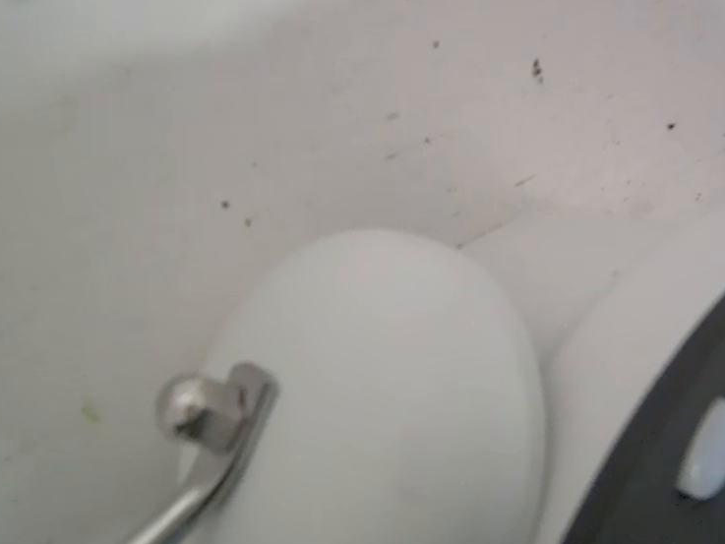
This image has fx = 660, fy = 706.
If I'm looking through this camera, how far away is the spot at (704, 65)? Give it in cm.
I'd say 14.0 centimetres.
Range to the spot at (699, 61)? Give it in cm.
Approximately 13.8 centimetres.
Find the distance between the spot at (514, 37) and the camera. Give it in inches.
Around 4.3 inches.
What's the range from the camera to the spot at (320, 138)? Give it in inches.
Maybe 3.7 inches.
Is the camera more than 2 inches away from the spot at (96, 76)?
yes
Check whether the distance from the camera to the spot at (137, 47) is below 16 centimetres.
yes
